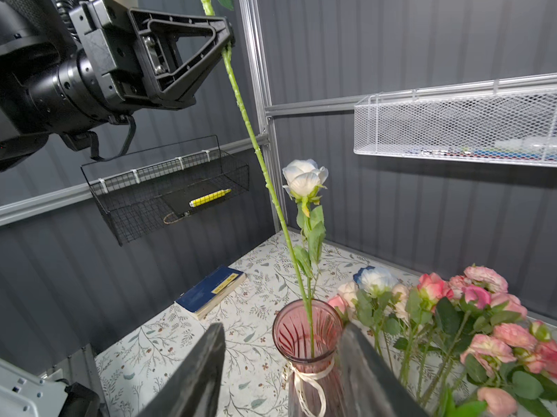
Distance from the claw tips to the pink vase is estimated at 294 mm.
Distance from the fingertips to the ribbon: 283 mm.
